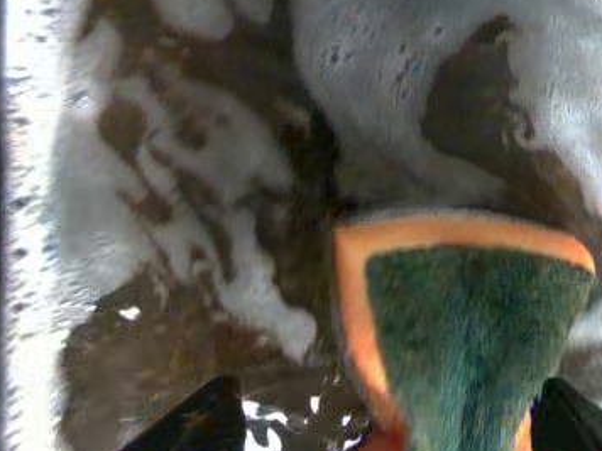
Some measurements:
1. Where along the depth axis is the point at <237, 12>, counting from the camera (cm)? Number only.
12.8
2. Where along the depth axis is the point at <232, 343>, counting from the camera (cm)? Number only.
13.7
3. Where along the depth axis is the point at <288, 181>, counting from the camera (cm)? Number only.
13.2
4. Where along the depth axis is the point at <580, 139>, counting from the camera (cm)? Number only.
12.7
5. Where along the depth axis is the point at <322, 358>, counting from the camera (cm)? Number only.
13.6
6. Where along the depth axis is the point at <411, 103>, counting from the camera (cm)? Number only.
12.8
